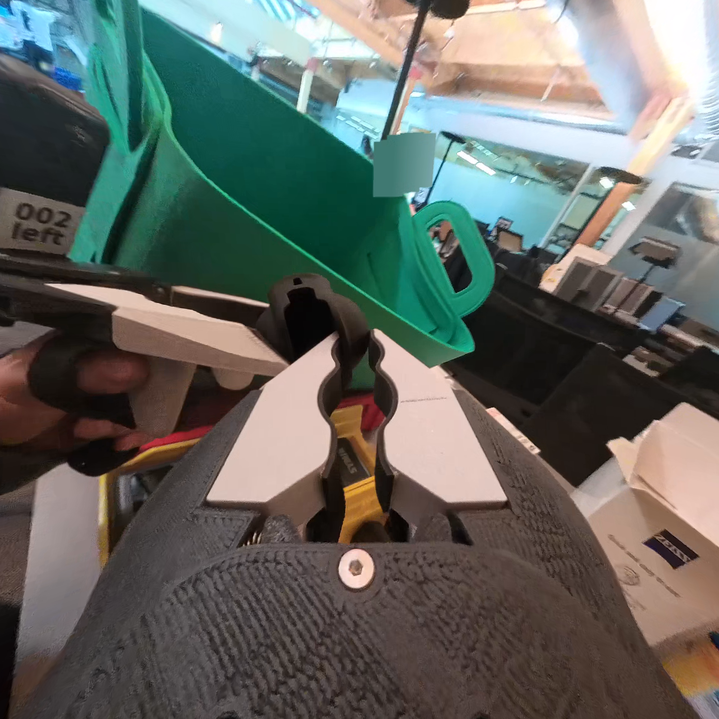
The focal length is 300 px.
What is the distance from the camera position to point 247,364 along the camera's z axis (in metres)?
0.115

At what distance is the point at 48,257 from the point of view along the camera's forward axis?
6.56 inches

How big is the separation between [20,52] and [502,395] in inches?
190.52

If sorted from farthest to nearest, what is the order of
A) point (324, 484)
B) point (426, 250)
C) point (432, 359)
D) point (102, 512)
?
1. point (426, 250)
2. point (432, 359)
3. point (102, 512)
4. point (324, 484)

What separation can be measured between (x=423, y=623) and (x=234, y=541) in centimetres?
3.6

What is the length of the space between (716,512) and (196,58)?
0.796m

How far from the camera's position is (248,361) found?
0.114 metres

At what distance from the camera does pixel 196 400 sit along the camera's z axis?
0.957 ft

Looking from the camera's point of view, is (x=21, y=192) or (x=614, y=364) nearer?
(x=21, y=192)

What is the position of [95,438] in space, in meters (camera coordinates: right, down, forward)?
(-0.140, 0.042, 0.160)

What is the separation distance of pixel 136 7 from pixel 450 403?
268 mm

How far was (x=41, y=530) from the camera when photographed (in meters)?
0.279

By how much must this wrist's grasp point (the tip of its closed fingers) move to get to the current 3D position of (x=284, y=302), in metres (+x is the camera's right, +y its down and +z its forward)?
(-0.031, -0.010, -0.027)

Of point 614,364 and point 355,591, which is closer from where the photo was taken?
point 355,591

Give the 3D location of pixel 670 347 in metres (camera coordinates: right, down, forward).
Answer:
(3.149, -0.119, 3.050)

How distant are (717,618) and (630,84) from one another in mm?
4488

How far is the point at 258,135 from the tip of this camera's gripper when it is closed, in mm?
391

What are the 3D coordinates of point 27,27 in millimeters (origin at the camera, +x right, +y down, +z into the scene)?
(-2997, -2997, 2720)

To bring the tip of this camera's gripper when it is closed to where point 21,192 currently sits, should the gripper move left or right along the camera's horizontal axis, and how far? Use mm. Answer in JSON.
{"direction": "left", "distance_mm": 158}

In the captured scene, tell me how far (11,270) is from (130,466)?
7.56 inches

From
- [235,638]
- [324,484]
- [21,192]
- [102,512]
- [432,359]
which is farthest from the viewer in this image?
[432,359]

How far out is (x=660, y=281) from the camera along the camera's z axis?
4.567m

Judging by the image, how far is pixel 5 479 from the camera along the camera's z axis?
0.502 feet

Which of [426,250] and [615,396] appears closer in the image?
[426,250]

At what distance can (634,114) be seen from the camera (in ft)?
10.513

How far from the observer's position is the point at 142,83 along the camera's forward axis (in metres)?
0.197

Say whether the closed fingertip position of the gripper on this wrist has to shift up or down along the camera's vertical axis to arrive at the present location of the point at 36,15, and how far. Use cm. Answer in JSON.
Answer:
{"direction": "up", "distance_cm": 309.2}
